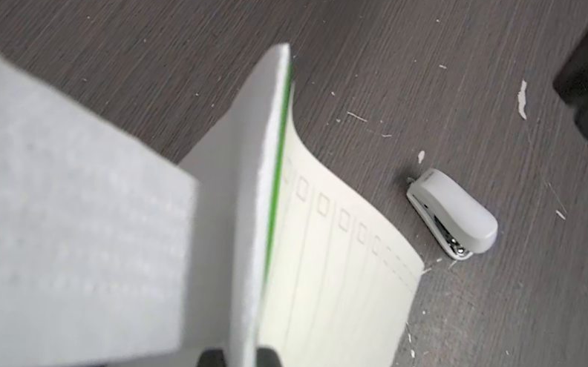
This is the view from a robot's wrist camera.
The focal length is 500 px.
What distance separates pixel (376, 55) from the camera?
41.6cm
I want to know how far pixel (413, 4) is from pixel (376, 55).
6.7cm
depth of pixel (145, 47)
36.4cm
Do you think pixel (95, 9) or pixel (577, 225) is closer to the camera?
Pixel (95, 9)
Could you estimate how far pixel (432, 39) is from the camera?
43.5cm
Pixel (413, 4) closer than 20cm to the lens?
No
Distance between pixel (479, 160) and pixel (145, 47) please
27.4cm
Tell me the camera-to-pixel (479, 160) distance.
41.7cm
